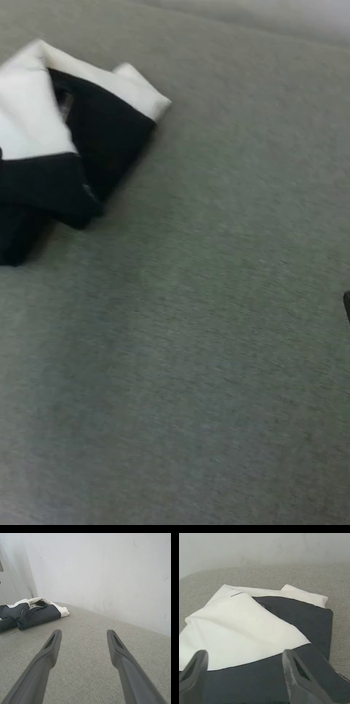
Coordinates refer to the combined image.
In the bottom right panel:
<question>Which is nearer to us in this shot, the point at (x=341, y=614) or the garment at (x=245, y=647)? Answer in a sentence.</question>
<answer>It looks like the garment at (x=245, y=647) is nearer.</answer>
<question>Of the point at (x=344, y=651) and the point at (x=227, y=676), which one is farther from the camera? Answer in a sentence.</question>
<answer>The more distant is the point at (x=344, y=651).</answer>
<question>Could you check which is nearer to the camera, the point at (x=223, y=637) or the point at (x=254, y=679)? Answer in a sentence.</question>
<answer>It's the point at (x=254, y=679).</answer>
